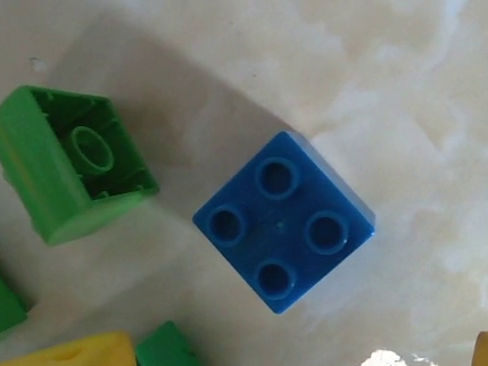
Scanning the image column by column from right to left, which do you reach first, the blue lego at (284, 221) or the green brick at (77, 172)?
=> The blue lego
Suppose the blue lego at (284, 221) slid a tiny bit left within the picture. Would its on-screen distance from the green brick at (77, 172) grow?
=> No
